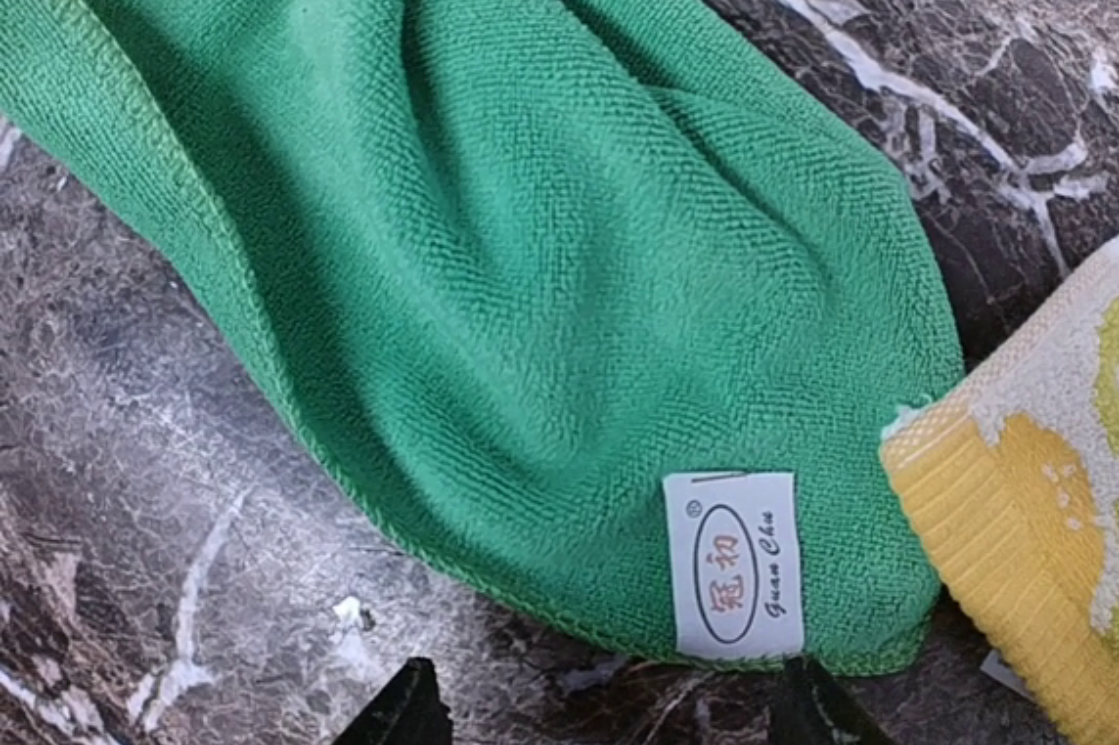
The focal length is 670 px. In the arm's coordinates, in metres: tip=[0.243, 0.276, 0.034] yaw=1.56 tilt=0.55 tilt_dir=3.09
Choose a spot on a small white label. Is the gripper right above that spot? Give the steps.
Small white label: pixel (732, 519)
Spot straight below the gripper: (608, 650)
Offset right in the picture ≈ 0.023 m
Offset up in the picture ≈ 0.023 m
Picture right, in the arm's axes = (cos(yaw), sin(yaw)) = (cos(1.56), sin(1.56)) = (0.011, 1.000)
Picture up, in the arm's axes = (-sin(yaw), cos(yaw)) = (-1.000, 0.011)
Move = offset right × picture right + offset up × picture up = 0.023 × (0.011, 1.000) + 0.023 × (-1.000, 0.011) = (-0.023, 0.023) m
New position = tip + move = (0.243, 0.276) + (-0.023, 0.023) = (0.220, 0.299) m
Distance to move = √((-0.023)² + 0.023²) = 0.033 m
Lined up (within 0.02 m)? 0.033 ≥ 0.02, so no
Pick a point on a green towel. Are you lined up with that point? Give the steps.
Green towel: pixel (529, 243)
Spot straight below the gripper: (608, 650)
Offset right in the picture ≈ -0.013 m
Offset up in the picture ≈ 0.071 m
Picture right, in the arm's axes = (cos(yaw), sin(yaw)) = (cos(1.56), sin(1.56)) = (0.011, 1.000)
Picture up, in the arm's axes = (-sin(yaw), cos(yaw)) = (-1.000, 0.011)
Move = offset right × picture right + offset up × picture up = -0.013 × (0.011, 1.000) + 0.071 × (-1.000, 0.011) = (-0.071, -0.012) m
New position = tip + move = (0.243, 0.276) + (-0.071, -0.012) = (0.172, 0.264) m
Distance to move = √((-0.071)² + (-0.012)²) = 0.072 m
Lined up (within 0.02 m)? 0.072 ≥ 0.02, so no
